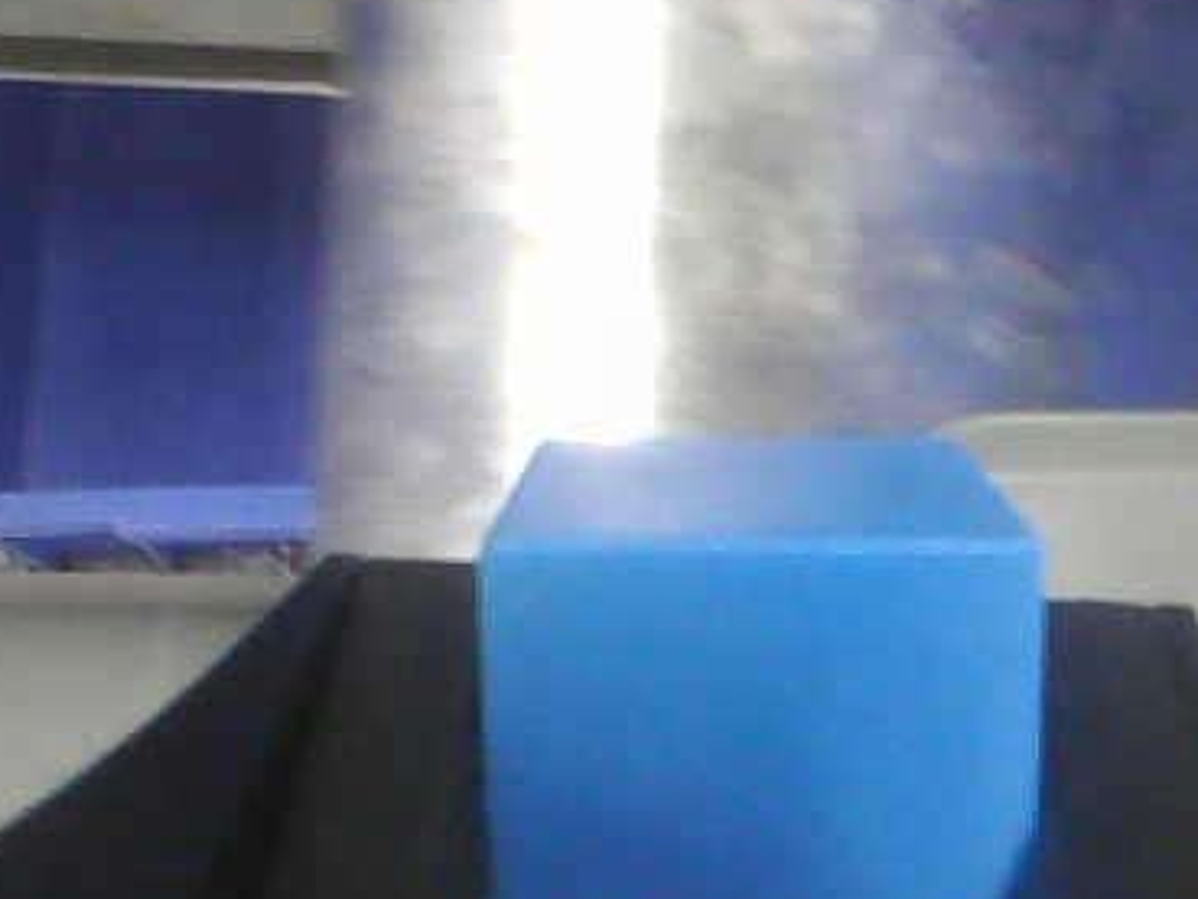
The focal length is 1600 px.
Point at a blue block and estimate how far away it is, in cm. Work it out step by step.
Location: (763, 649)
Opposite edges: (489, 752), (1036, 752)
Size in the image = 1036 - 489 = 547 px
Physical size ≈ 3.3 cm
Depth = focal length × physical size / size in the image = 1600 × 3.3 / 547 = 9.7 cm
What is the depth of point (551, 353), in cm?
40.1
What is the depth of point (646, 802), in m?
0.096
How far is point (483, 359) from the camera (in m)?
0.397
